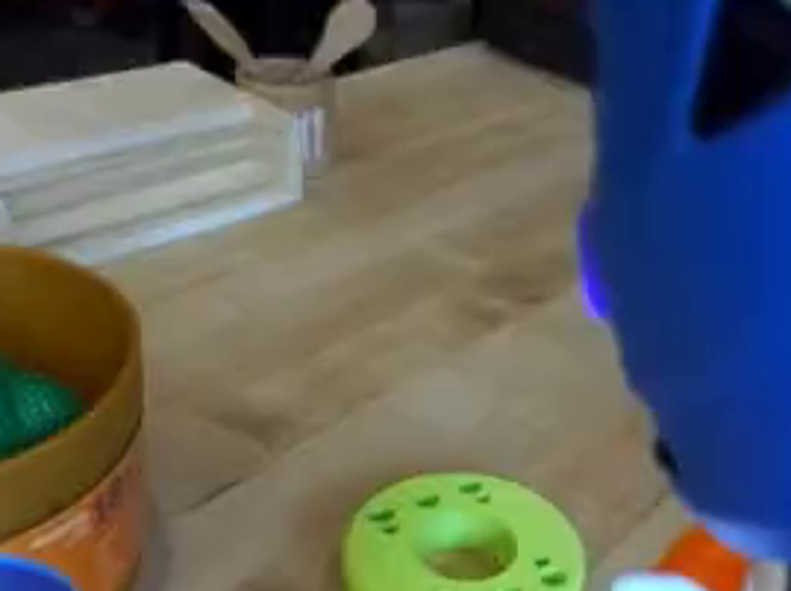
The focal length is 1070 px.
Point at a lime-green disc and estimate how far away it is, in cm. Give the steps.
Position in the image: (463, 551)
Opposite edges: (345, 571), (583, 571)
Span in pixels = 583 - 345 = 238 px
Real span ~ 8.4 cm
Distance from the camera = focal length * real span / span in pixels = 1070 * 8.4 / 238 = 37.8 cm
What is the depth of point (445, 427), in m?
0.48
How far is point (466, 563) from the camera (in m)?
0.40
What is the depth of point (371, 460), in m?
0.46
